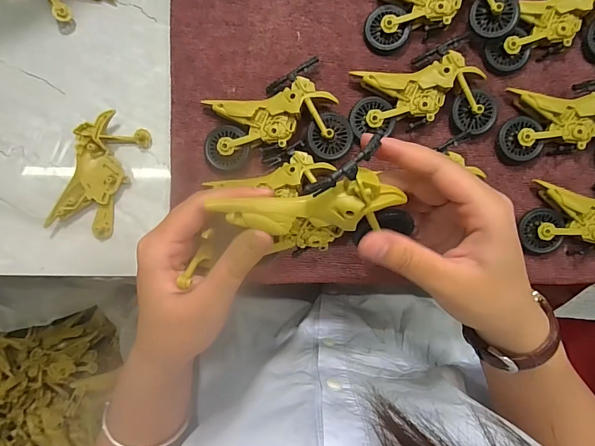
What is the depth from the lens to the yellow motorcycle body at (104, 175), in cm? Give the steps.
Opposite edges: (111, 109), (62, 222)
True size across the view ≈ 10.2 cm
Size in the image = √((111 - 62)² + (222 - 109)²) = 123 px
Focal length ≈ 380 px
Distance from the camera = focal length × true size / size in the image = 380 × 10.2 / 123 = 31.5 cm
